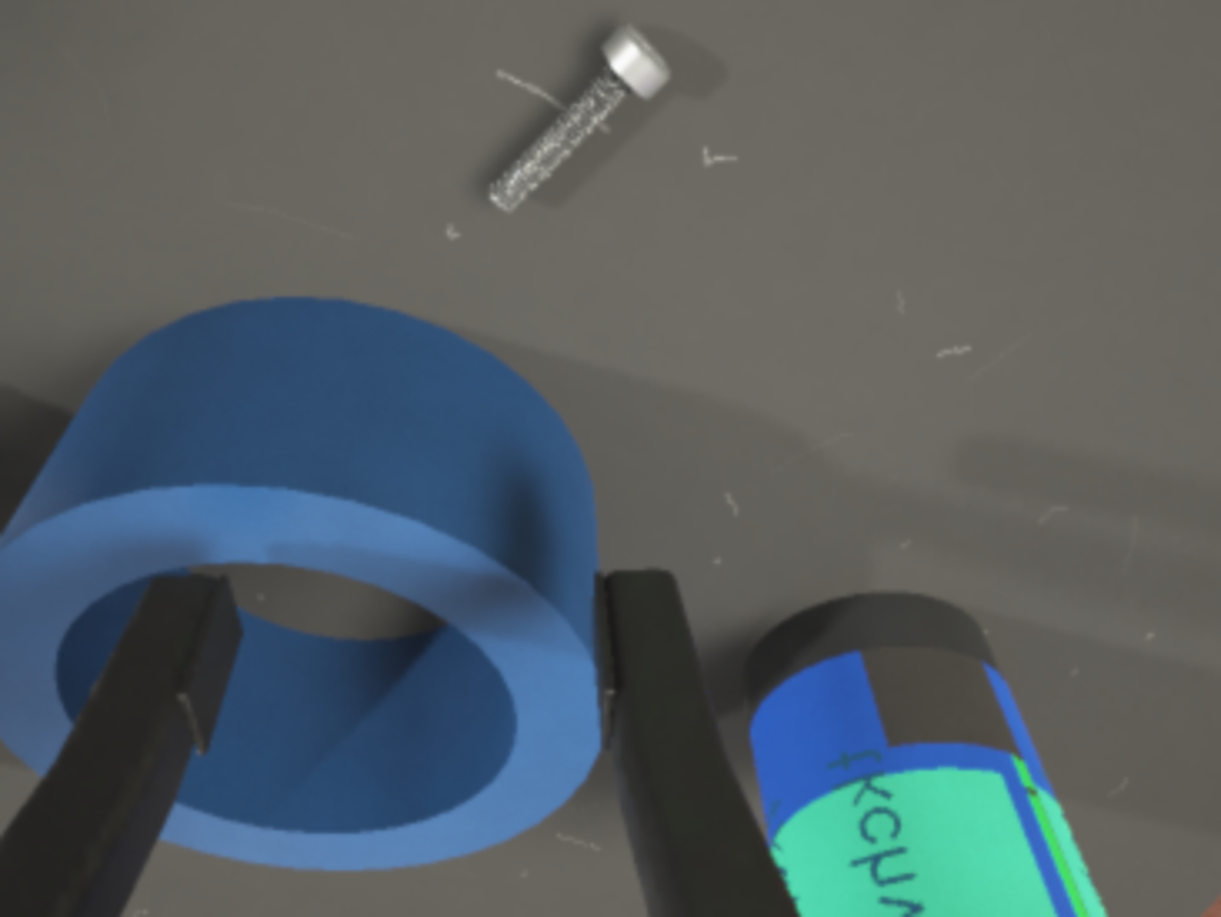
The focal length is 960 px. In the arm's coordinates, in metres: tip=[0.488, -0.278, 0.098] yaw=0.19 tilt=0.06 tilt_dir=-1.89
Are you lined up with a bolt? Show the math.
Bolt: at (585, 111)
Going straight down, the gripper lands at: (422, 551)
Error right in the image ≈ 0.022 m
Error up in the image ≈ 0.046 m
Image right, in the arm's axes = (cos(yaw), sin(yaw)) = (cos(0.19), sin(0.19)) = (0.982, 0.189)
Image up, in the arm's axes = (-sin(yaw), cos(yaw)) = (-0.189, 0.982)
Move = error right · image right + error up · image up = 0.022 · (0.982, 0.189) + 0.046 · (-0.189, 0.982) = (0.013, 0.049) m
Goal = tip + move = (0.488, -0.278) + (0.013, 0.049) = (0.501, -0.229) m
Distance to move = √(0.013² + 0.049²) = 0.051 m
Lined up (within 0.02 m)? 0.051 ≥ 0.02, so no
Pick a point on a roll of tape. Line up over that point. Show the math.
Roll of tape: at (351, 491)
Going straight down, the gripper lands at: (422, 551)
Error right in the image ≈ -0.009 m
Error up in the image ≈ 0.009 m
Image right, in the arm's axes = (cos(yaw), sin(yaw)) = (cos(0.19), sin(0.19)) = (0.982, 0.189)
Image up, in the arm's axes = (-sin(yaw), cos(yaw)) = (-0.189, 0.982)
Move = error right · image right + error up · image up = -0.009 · (0.982, 0.189) + 0.009 · (-0.189, 0.982) = (-0.011, 0.007) m
Goal = tip + move = (0.488, -0.278) + (-0.011, 0.007) = (0.477, -0.271) m
Distance to move = √((-0.011)² + 0.007²) = 0.013 m
Lined up already (within 0.02 m)? 0.013 < 0.02, so yes
